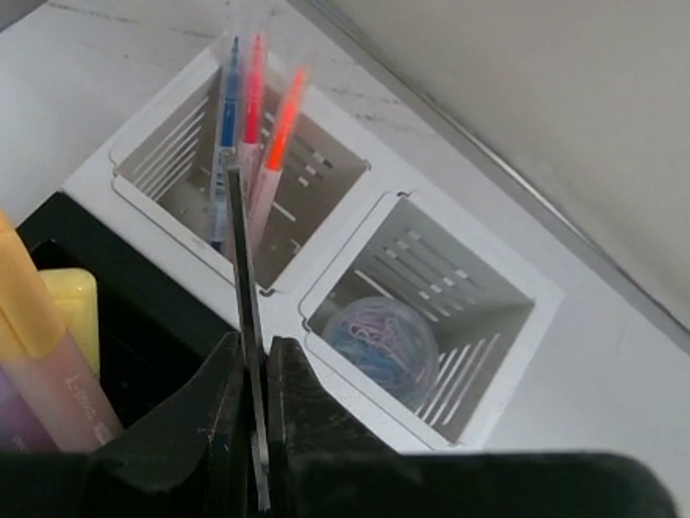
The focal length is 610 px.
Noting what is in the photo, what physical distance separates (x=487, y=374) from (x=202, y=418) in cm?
18.5

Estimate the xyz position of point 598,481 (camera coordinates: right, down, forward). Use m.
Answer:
(0.014, 0.013, 0.035)

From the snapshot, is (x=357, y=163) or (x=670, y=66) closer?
(x=357, y=163)

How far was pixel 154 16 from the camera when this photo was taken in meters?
0.40

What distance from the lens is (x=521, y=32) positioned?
397 millimetres

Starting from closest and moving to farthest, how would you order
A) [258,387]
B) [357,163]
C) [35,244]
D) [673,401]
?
[258,387] → [35,244] → [357,163] → [673,401]

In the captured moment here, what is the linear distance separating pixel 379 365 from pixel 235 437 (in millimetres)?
206

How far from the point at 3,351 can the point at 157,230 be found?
2.82 inches

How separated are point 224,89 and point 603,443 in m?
0.33

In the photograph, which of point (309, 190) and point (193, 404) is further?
point (309, 190)

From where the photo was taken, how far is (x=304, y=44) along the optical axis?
0.44 metres

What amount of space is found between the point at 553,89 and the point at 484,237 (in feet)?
0.61

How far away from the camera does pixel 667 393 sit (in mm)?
444

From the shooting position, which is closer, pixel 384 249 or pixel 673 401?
pixel 384 249

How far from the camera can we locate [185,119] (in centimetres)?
26.0

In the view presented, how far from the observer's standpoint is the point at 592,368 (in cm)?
42.8

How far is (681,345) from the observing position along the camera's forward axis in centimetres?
46.8

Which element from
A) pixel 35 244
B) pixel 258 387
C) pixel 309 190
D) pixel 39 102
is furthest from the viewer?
pixel 39 102

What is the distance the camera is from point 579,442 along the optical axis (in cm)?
40.6

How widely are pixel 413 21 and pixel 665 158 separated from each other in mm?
188

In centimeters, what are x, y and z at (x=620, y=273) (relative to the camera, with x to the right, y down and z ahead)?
(20.5, 1.1, 47.6)

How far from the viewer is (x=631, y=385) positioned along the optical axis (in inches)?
17.14

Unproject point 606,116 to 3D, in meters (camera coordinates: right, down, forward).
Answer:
(0.163, -0.089, 0.403)
